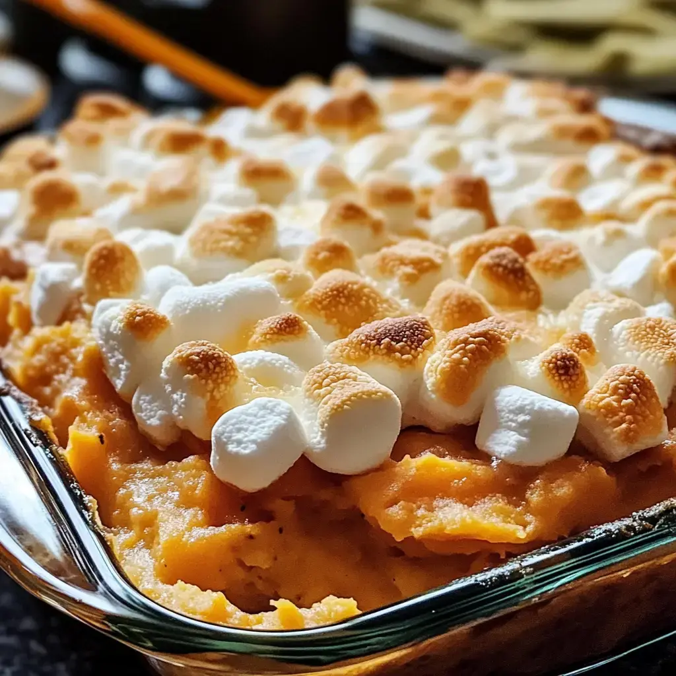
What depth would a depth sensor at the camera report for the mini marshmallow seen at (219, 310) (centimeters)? around 20.6 cm
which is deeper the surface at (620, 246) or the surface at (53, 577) the surface at (620, 246)
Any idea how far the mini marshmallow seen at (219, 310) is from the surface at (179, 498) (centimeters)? around 3.1 cm
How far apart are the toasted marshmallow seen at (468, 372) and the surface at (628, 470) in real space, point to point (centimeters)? around 2.6 cm
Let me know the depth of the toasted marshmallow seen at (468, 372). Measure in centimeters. around 19.3 cm
